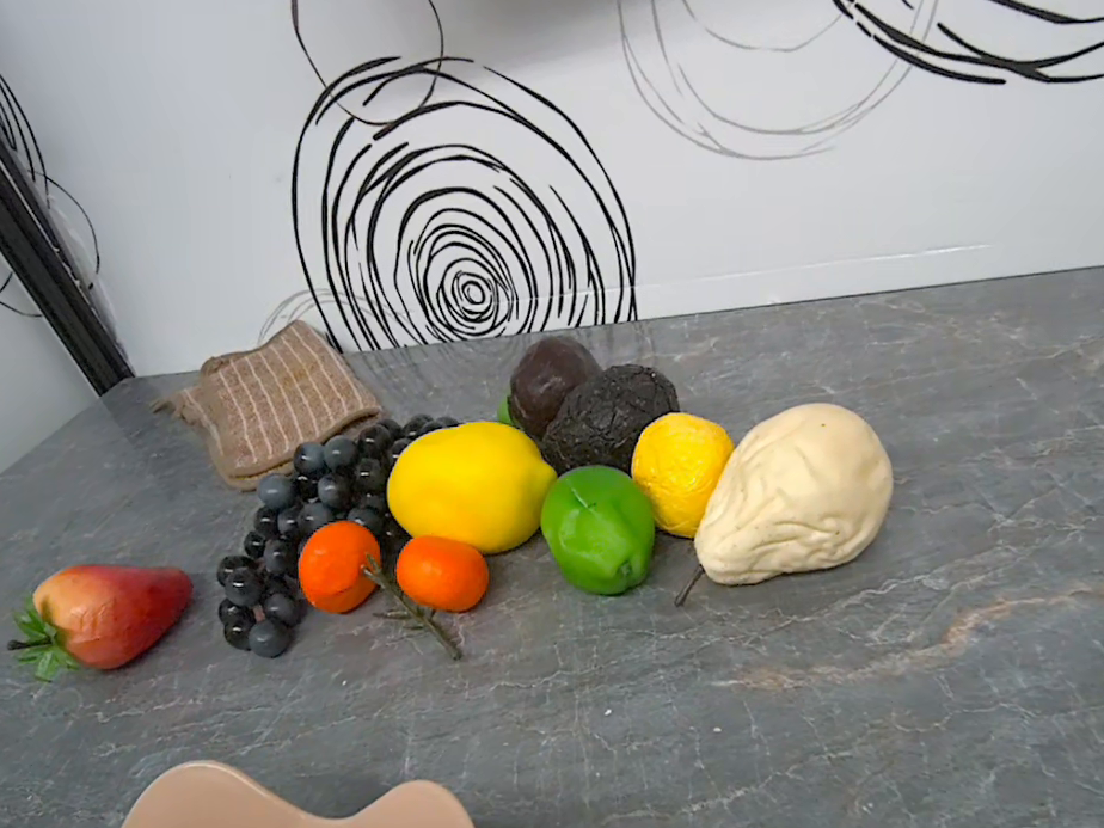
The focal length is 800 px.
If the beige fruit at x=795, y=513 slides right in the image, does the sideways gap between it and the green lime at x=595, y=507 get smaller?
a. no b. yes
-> a
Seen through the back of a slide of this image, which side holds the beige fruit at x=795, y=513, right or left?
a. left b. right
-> a
